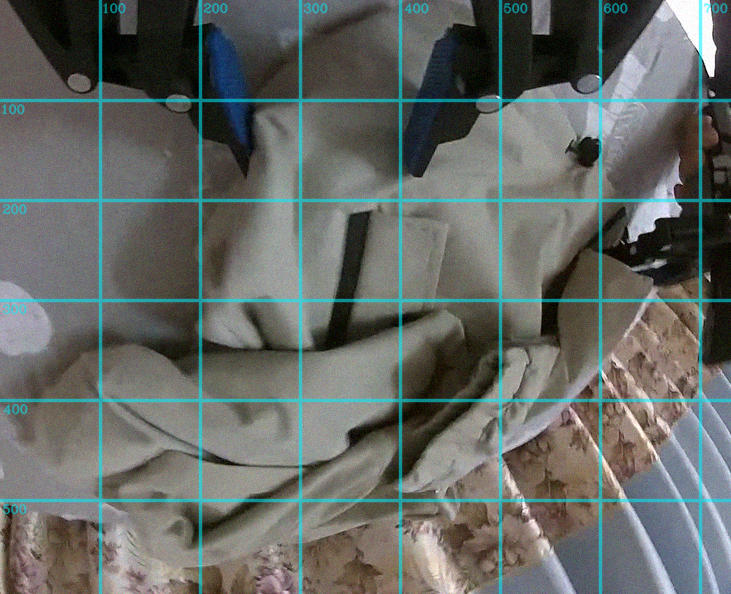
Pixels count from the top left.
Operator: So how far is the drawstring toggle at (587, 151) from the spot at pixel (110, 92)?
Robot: Approx. 208 mm
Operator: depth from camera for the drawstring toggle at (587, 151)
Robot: Approx. 147 mm
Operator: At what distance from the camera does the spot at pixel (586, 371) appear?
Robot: Approx. 197 mm
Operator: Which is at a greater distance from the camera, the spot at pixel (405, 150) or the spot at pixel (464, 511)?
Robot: The spot at pixel (464, 511)
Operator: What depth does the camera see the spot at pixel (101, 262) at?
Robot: Approx. 109 mm
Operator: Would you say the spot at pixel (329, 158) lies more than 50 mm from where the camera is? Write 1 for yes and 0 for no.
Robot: 1
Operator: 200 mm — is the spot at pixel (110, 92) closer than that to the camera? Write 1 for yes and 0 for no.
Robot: 1
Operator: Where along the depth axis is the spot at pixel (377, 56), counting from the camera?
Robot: Approx. 89 mm
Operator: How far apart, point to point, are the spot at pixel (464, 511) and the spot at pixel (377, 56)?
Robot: Approx. 752 mm
